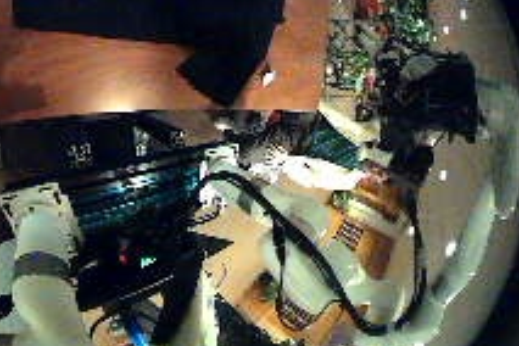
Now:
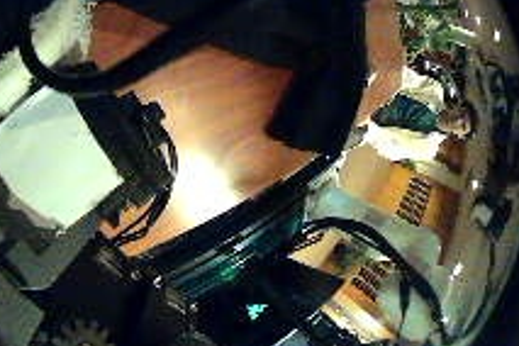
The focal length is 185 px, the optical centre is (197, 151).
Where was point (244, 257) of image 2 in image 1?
[142, 198]
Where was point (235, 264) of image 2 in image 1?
[131, 201]
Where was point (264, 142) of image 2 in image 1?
[154, 76]
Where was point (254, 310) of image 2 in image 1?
[147, 262]
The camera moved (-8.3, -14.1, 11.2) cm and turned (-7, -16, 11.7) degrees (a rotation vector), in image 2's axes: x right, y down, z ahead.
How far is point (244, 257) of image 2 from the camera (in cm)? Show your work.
Same point in image 1: (142, 198)
Lens distortion: too large to triangulate
Estimated depth ~ 32.8 cm
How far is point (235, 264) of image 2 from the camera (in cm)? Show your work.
Same point in image 1: (131, 201)
Lens distortion: too large to triangulate
Estimated depth ~ 32.2 cm
